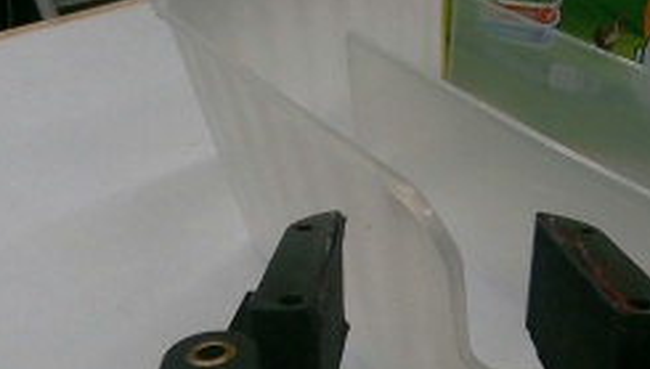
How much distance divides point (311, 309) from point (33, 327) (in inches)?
6.20

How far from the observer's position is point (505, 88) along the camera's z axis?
9.10 inches

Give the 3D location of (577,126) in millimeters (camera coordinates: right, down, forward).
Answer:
(95, -22, 210)

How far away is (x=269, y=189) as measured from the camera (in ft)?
0.606

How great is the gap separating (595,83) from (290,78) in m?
0.112

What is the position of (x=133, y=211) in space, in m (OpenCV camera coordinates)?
(-0.076, 0.011, 0.239)

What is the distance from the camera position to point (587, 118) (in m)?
0.207

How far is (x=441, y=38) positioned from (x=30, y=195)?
185 millimetres

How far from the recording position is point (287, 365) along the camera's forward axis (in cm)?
7.4

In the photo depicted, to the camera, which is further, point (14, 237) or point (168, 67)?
point (168, 67)

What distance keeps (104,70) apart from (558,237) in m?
0.300

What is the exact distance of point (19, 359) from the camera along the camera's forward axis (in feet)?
0.613

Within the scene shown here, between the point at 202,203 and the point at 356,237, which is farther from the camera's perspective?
the point at 202,203

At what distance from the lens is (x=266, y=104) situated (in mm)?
151

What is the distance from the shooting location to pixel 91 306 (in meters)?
0.202

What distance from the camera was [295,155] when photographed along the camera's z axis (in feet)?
0.504

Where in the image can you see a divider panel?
[510, 160]

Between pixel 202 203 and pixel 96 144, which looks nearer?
pixel 202 203
